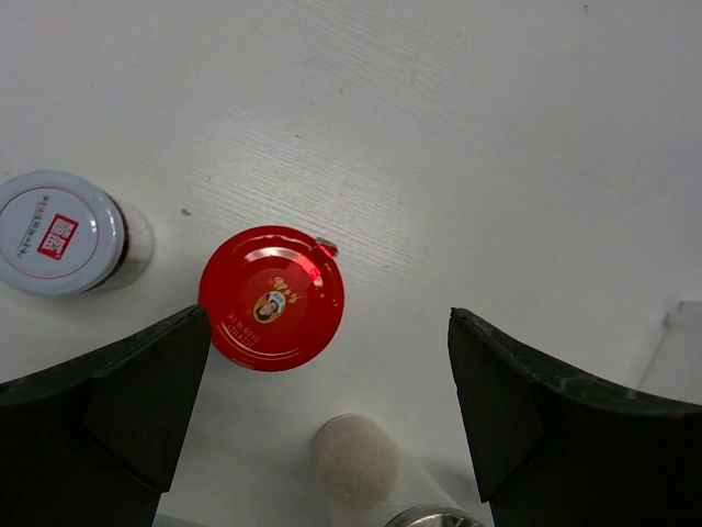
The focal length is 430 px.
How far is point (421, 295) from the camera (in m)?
0.353
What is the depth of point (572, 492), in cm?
7.0
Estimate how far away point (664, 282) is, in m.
0.417
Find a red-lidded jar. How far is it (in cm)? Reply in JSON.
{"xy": [271, 288], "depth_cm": 19.0}
